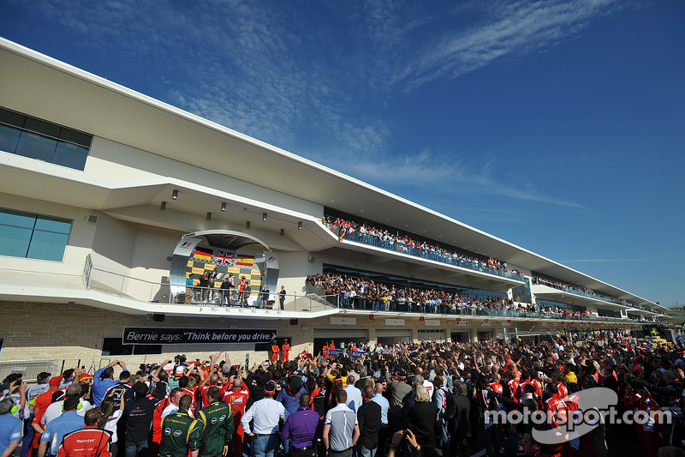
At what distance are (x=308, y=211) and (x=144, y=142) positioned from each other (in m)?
9.37

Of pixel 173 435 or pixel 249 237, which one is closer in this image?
pixel 173 435

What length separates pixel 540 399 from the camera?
241 inches

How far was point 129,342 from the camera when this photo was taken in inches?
527

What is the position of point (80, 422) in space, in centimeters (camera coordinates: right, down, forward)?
(-344, 253, 442)

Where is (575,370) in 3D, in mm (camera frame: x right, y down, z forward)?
(6717, 4092, 9711)

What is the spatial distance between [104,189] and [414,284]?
21707 mm

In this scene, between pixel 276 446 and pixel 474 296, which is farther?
pixel 474 296

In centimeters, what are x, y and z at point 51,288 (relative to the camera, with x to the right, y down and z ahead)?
(-911, 188, 1057)

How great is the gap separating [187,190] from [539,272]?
49.5 m

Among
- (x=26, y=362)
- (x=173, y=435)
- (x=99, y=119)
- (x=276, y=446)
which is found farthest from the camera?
(x=99, y=119)

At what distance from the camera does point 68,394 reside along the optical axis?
508cm

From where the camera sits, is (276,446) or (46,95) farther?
(46,95)

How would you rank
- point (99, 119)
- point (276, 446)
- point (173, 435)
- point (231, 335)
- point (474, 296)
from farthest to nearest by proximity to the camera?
point (474, 296)
point (231, 335)
point (99, 119)
point (276, 446)
point (173, 435)

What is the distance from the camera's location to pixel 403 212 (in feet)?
82.5

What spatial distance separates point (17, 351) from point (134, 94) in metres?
9.76

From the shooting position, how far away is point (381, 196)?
22.4 meters

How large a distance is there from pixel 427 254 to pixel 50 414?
22.6 metres

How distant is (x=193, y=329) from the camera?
1485 centimetres

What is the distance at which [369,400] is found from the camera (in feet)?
17.3

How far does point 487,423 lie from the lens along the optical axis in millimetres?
6566

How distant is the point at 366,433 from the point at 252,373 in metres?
4.02

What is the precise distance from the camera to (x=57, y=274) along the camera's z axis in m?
12.0
